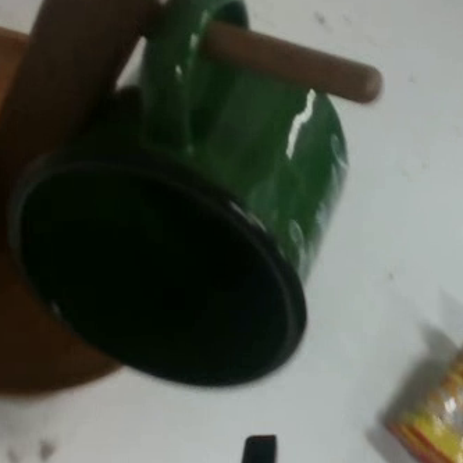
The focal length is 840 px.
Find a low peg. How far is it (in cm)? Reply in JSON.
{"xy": [291, 61], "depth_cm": 20.9}
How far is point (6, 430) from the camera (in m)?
0.30
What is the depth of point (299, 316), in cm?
23.2
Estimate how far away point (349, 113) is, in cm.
44.4
